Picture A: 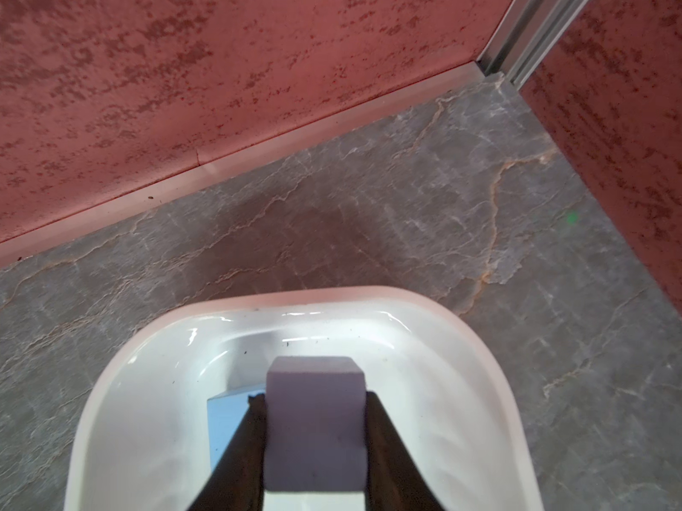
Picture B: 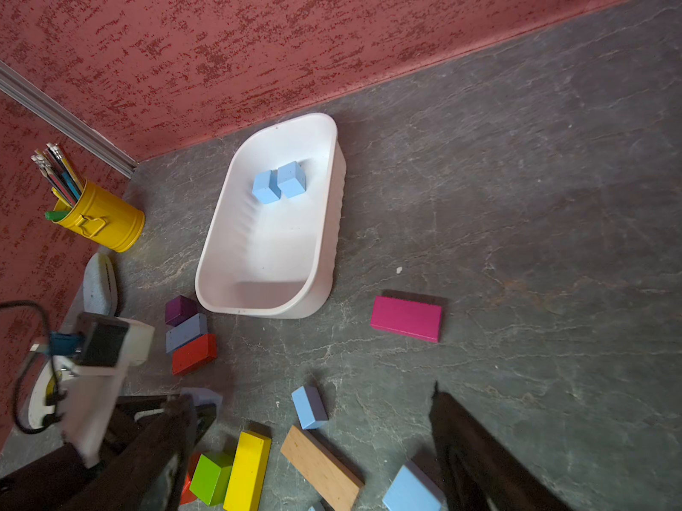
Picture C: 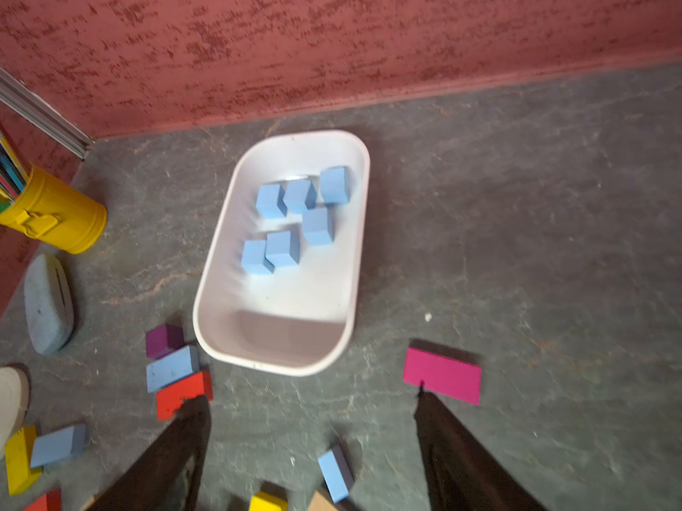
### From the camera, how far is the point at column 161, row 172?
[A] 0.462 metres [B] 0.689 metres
[A] 0.462 metres

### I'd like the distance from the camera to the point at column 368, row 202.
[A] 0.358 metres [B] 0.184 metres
[A] 0.358 metres

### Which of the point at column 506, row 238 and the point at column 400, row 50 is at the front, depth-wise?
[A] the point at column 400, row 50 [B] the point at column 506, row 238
[B] the point at column 506, row 238

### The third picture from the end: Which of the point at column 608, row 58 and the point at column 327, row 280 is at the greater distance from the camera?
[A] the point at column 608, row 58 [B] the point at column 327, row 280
[A] the point at column 608, row 58

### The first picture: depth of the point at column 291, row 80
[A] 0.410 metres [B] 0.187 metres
[B] 0.187 metres

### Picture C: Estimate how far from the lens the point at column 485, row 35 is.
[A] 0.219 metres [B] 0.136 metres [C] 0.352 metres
[C] 0.352 metres

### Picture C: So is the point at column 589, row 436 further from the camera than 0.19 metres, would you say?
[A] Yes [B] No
[A] Yes

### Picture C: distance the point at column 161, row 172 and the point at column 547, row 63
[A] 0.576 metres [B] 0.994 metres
[A] 0.576 metres

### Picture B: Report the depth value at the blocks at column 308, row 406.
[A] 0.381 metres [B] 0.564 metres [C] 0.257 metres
[C] 0.257 metres

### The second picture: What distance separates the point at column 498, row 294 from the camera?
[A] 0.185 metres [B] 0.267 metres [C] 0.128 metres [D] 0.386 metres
[B] 0.267 metres

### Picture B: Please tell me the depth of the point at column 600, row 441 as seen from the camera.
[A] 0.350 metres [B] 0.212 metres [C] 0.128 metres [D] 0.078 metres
[B] 0.212 metres

